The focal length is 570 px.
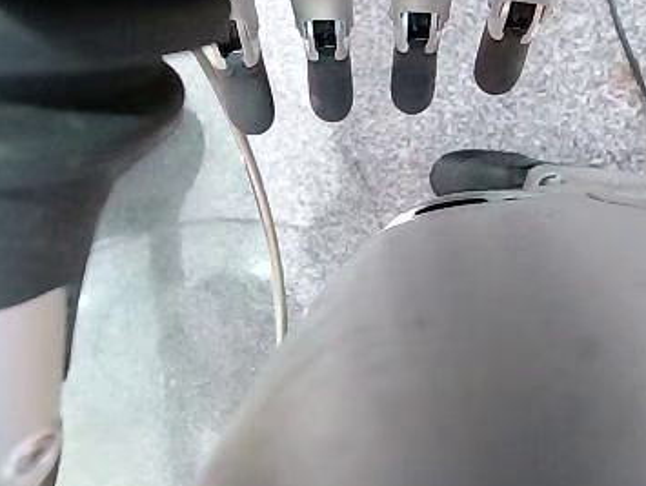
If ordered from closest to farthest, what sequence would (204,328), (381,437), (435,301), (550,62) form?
(381,437) → (435,301) → (550,62) → (204,328)

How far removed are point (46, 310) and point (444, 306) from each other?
0.087m

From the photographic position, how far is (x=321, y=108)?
0.175 m

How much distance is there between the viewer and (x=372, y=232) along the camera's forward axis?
26.11 inches

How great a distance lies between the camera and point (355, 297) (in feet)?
0.467

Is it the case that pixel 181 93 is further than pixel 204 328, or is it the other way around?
pixel 204 328

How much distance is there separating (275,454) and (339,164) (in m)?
0.578

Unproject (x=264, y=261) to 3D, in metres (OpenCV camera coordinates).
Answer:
(-0.070, 0.023, 0.702)

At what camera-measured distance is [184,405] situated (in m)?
0.751

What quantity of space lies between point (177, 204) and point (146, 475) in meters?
0.360

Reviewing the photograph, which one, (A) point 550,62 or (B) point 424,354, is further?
(A) point 550,62

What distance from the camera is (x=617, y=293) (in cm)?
12.5

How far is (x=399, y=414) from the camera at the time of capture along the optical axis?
4.03 inches

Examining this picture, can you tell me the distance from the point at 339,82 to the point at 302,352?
0.076 meters

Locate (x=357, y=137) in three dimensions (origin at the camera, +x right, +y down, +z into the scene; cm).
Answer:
(4.0, -11.9, 65.4)

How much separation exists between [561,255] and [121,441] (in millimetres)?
759

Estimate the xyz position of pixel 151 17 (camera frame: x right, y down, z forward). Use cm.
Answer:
(-1.3, -1.7, 4.6)

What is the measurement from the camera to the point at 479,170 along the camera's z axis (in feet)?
1.931

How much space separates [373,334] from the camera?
0.411 ft

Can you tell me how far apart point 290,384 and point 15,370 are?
58 millimetres

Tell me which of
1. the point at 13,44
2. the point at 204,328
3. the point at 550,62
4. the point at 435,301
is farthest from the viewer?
the point at 204,328

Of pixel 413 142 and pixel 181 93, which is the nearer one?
pixel 181 93

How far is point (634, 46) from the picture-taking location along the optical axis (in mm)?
571
